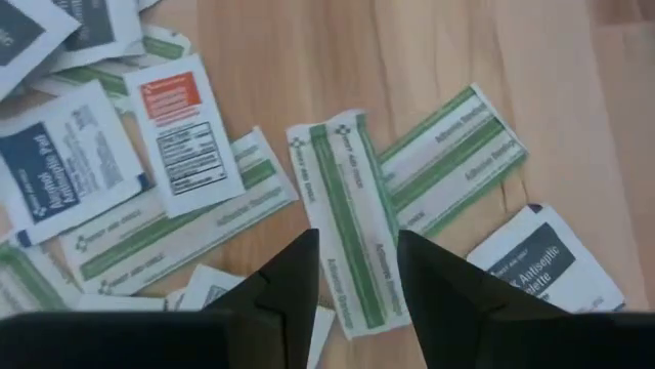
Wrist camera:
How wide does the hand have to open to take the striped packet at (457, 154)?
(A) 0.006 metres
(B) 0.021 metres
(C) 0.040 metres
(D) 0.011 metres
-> C
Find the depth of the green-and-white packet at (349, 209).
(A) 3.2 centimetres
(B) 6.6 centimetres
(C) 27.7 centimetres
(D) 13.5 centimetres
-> D
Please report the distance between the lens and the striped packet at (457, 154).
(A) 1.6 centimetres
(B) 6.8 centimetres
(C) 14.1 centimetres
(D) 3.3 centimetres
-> C
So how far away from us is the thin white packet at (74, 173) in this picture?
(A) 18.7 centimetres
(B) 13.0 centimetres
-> B
